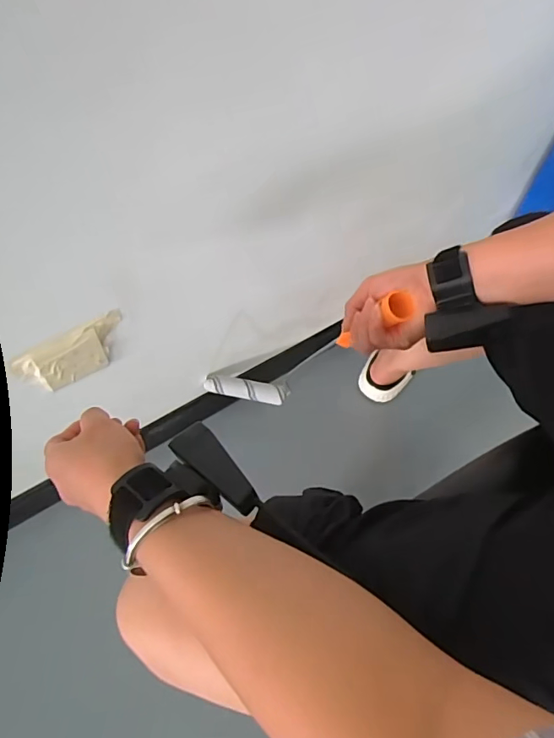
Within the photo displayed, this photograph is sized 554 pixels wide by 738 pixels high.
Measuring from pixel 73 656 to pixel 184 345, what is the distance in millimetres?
604

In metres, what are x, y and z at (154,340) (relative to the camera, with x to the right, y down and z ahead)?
(-0.186, -0.043, 0.725)

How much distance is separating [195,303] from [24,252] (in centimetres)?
24.8

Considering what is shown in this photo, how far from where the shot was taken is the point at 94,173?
0.528 metres

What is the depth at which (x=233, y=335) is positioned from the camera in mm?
850

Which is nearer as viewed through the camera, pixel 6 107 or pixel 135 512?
pixel 135 512

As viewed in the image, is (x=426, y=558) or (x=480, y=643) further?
(x=426, y=558)

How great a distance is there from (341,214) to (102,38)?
0.448 meters

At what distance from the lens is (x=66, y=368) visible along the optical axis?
64.4cm

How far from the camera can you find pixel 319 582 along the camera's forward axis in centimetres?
25.8

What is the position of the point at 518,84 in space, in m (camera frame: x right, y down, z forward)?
(0.415, -0.490, 0.825)

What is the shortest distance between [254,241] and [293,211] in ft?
0.239

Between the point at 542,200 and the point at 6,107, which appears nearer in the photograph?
the point at 6,107

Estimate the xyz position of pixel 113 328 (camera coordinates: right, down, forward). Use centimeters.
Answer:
(-22.4, -5.6, 65.5)

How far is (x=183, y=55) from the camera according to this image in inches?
19.17

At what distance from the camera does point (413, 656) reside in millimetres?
229

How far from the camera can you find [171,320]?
719 mm

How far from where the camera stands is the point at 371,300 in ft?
1.575

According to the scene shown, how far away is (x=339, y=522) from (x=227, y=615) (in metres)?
0.124

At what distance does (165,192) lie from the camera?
58.4 cm

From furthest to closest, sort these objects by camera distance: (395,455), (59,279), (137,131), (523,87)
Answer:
(395,455)
(523,87)
(59,279)
(137,131)

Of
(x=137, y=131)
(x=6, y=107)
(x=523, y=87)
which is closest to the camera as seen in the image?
(x=6, y=107)
